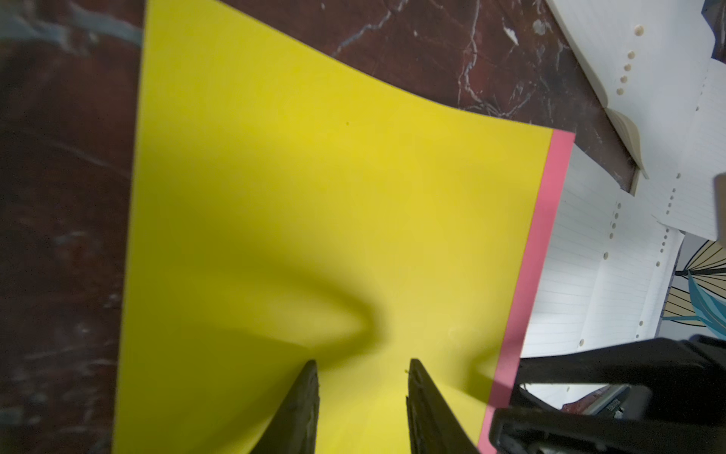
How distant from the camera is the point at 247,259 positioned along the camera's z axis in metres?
0.080

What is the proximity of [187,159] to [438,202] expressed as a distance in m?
0.094

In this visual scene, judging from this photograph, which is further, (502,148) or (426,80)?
(502,148)

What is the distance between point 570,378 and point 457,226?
79mm

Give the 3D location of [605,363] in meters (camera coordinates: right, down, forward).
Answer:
(0.104, 0.055, 0.108)

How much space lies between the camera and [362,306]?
10.4cm

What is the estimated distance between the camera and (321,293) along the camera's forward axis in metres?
0.095

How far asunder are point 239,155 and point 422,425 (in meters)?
0.090

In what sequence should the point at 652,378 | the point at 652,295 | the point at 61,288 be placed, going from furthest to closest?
the point at 652,295 > the point at 652,378 > the point at 61,288

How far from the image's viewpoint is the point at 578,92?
0.590 feet

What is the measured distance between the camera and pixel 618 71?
0.646ft

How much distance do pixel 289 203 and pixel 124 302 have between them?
5.0 centimetres

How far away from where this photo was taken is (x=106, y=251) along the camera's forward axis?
6.5 cm

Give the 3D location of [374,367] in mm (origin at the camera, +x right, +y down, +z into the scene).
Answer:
(6, 59, 113)

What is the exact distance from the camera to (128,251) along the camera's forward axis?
2.64 inches

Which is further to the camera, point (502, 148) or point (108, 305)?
point (502, 148)

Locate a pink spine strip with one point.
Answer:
(534, 256)

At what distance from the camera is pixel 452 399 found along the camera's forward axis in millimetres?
144
